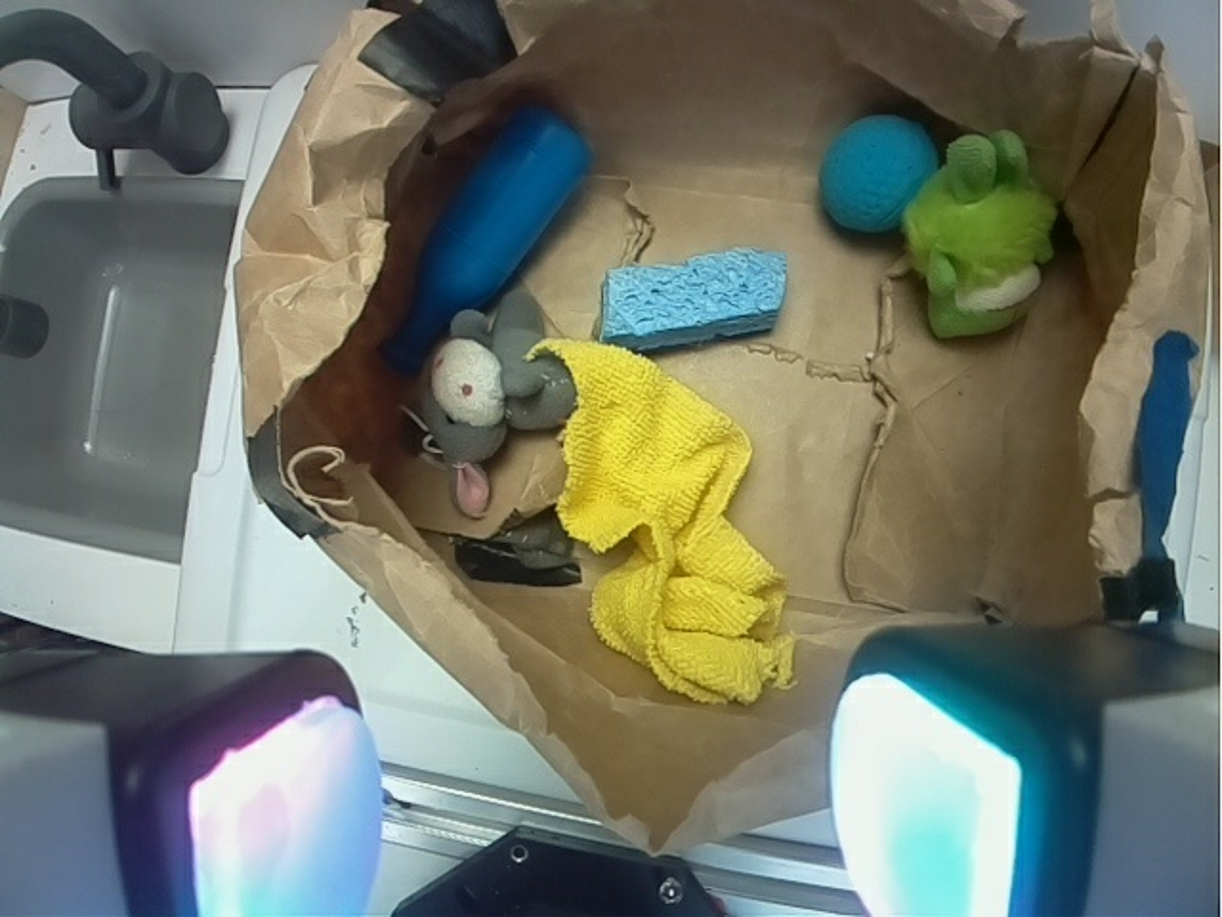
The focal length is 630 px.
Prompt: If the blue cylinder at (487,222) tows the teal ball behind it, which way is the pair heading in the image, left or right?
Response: Left.

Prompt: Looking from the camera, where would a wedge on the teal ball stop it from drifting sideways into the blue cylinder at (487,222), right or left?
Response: Left.

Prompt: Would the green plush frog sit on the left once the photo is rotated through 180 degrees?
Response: Yes.

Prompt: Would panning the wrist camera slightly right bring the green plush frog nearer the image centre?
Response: Yes.

